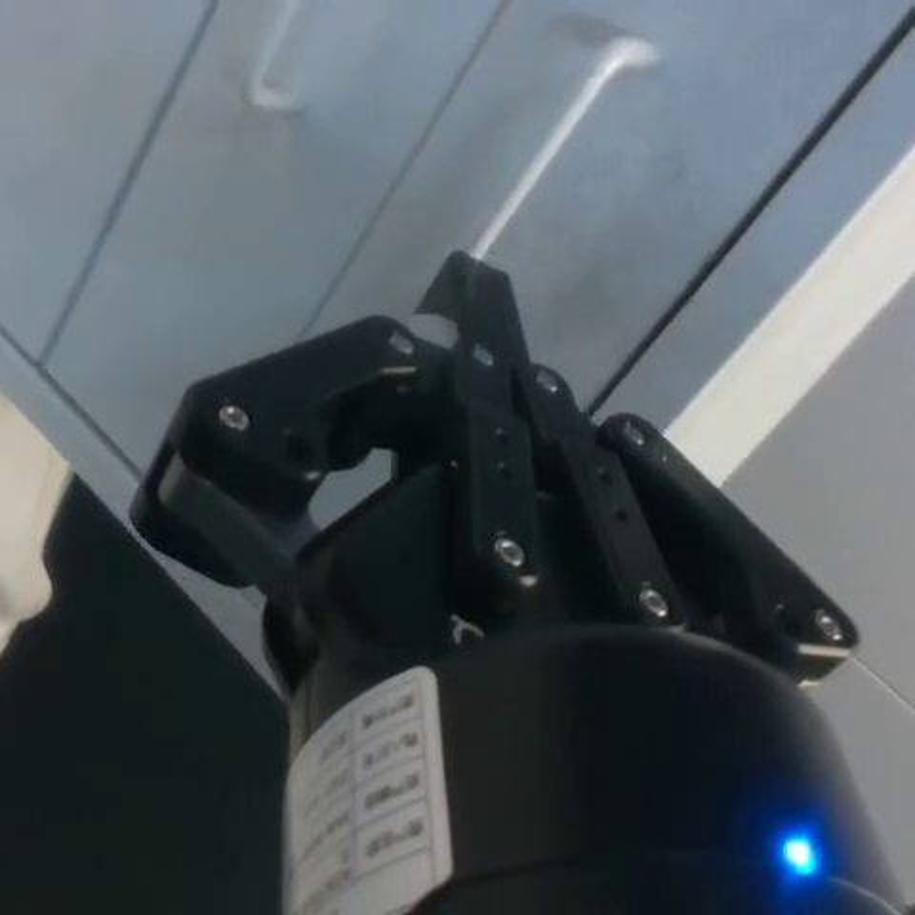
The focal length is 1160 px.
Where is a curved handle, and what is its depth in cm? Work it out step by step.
Pixel: (630, 52)
Endpoints: (497, 208), (643, 40)
Size in the image = √((643 - 497)² + (208 - 40)²) = 223 px
True size ≈ 4.8 cm
Distance from the camera = focal length × true size / size in the image = 1160 × 4.8 / 223 = 25.0 cm
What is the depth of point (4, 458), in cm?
76.0
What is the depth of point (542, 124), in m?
0.27
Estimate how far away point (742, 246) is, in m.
0.25
